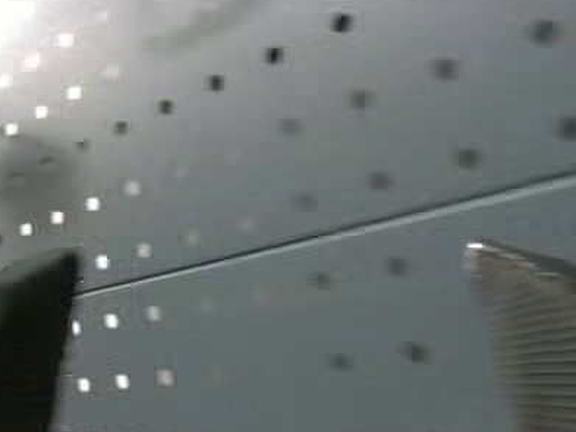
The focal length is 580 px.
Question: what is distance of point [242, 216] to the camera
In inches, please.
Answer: 8.1 inches

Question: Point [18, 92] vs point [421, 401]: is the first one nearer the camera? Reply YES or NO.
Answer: NO

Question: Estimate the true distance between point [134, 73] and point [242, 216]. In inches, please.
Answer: 3.0 inches

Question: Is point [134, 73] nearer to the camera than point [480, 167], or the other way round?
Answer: point [480, 167]

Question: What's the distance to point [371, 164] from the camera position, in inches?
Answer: 7.1 inches

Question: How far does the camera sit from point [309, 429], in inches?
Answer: 7.8 inches

